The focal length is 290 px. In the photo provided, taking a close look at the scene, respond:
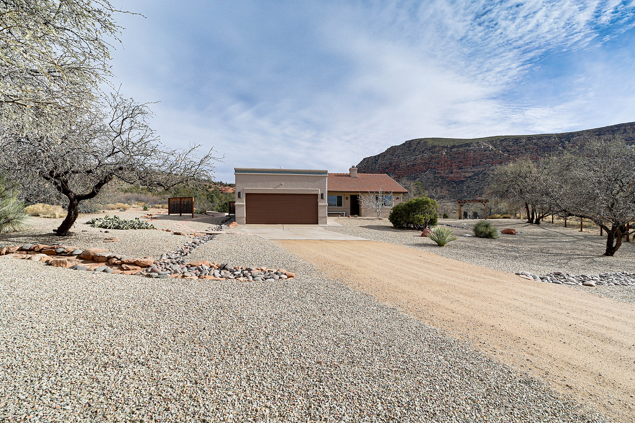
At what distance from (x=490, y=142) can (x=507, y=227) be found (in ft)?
159

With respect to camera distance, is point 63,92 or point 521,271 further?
point 521,271

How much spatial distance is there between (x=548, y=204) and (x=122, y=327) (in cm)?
1541

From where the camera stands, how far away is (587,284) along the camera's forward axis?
687 cm

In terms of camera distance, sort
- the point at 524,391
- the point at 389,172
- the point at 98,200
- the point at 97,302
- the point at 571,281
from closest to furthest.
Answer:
the point at 524,391
the point at 97,302
the point at 571,281
the point at 98,200
the point at 389,172

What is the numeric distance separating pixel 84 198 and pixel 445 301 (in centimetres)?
1124

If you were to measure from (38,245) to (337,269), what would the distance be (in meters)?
8.01

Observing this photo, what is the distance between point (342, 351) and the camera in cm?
319

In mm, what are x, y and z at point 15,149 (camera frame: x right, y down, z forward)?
(-7475, -1533, 7198)

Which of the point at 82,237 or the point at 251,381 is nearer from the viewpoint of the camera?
the point at 251,381

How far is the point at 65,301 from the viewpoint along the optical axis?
3.95 metres

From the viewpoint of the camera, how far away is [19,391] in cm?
224

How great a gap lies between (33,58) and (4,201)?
924cm

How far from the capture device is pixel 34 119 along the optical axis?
492 cm

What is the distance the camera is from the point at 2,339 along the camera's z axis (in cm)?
287

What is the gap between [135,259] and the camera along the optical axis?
272 inches

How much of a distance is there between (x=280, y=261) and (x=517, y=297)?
5364 millimetres

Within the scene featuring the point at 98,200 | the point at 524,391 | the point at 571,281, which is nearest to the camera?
the point at 524,391

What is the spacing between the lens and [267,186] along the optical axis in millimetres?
20107

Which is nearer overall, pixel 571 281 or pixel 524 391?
pixel 524 391

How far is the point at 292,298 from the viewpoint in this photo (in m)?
4.95

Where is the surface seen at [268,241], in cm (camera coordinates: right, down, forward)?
(-198, 124, 1198)

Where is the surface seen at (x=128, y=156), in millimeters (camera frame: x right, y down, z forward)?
(-5700, -1663, 8818)
